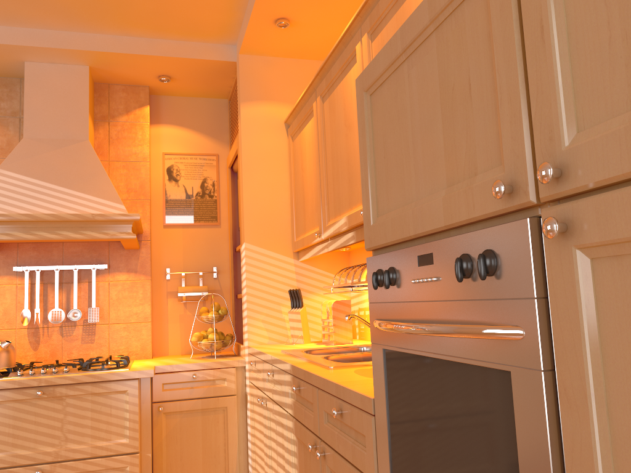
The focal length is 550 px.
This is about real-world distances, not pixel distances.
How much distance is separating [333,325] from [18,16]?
2.26m

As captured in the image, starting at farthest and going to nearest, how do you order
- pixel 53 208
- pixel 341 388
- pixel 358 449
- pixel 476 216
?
pixel 53 208
pixel 341 388
pixel 358 449
pixel 476 216

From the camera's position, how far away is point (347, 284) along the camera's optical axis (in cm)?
228

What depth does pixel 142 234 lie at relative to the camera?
3385 millimetres

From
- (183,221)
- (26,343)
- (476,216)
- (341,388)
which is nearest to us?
(476,216)

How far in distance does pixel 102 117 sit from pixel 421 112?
2.90 m

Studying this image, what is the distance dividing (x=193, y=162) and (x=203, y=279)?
79 centimetres

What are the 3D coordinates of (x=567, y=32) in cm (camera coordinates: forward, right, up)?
(64, 29, 24)

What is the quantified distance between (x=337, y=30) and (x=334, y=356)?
1751mm

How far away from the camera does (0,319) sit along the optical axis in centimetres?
311

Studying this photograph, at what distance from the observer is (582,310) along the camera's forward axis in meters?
0.61

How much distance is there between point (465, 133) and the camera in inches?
33.5

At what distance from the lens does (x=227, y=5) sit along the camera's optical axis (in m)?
2.80

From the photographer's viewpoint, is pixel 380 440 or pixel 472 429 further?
pixel 380 440

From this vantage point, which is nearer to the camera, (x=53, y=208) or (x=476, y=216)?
(x=476, y=216)

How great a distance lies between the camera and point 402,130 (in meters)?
1.07

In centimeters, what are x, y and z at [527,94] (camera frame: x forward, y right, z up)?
(70, 27, 18)

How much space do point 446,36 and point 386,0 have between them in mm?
975

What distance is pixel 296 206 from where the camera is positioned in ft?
9.89

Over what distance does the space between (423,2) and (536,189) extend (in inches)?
17.7

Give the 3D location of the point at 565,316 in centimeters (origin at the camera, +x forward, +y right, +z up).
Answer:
(63, 29, -9)

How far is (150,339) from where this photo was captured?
3320mm
